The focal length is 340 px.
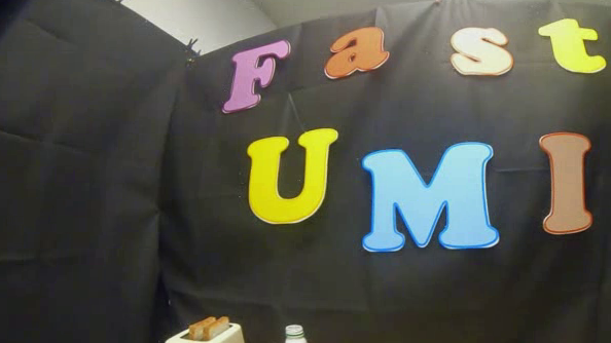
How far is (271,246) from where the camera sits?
606mm

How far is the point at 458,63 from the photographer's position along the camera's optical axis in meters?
0.532

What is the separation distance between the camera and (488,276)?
432mm

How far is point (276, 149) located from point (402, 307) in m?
0.398

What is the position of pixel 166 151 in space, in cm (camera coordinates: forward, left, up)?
(79.1, 35.1, 7.2)

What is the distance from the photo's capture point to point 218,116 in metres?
0.735

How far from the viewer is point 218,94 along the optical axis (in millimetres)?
753

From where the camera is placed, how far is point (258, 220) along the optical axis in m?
0.629

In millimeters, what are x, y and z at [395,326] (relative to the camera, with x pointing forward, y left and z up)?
(475, -133, -285)

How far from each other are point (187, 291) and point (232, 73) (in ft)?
1.818

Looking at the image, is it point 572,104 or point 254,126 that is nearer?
point 572,104

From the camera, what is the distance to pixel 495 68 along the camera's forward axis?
504 millimetres

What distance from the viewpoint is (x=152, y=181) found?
2.487 ft

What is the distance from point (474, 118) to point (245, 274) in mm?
523

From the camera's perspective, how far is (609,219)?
36.5 cm

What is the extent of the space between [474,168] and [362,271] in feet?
0.866

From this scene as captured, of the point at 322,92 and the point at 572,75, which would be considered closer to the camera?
the point at 572,75

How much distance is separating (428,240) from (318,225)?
0.624 ft

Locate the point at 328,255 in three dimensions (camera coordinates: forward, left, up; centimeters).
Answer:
(55.3, -3.6, -16.0)

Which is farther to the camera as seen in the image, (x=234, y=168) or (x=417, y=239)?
(x=234, y=168)

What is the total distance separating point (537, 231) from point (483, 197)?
10.6 centimetres
